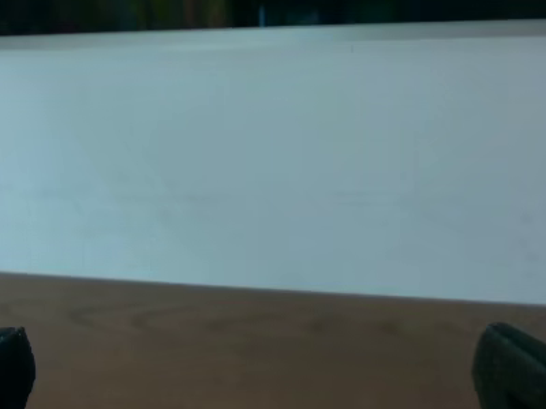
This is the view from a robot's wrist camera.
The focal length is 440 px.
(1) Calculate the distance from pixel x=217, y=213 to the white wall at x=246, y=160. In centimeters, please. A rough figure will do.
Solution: roughly 9 cm
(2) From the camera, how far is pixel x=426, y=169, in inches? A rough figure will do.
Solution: roughly 24 in
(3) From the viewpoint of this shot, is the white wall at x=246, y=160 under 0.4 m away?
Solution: no
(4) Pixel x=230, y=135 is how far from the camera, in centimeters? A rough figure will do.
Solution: roughly 62 cm
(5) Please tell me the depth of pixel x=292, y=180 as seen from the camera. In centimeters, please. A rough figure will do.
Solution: roughly 63 cm
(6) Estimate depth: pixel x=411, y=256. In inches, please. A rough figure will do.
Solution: roughly 26 in
